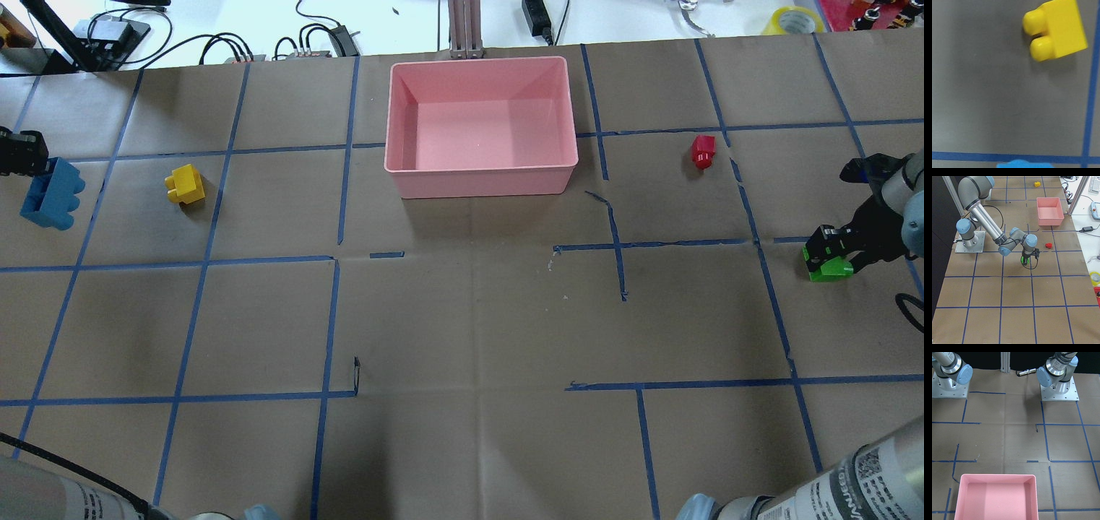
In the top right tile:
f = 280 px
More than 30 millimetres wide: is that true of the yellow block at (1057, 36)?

Yes

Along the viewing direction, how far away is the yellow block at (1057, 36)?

310 millimetres

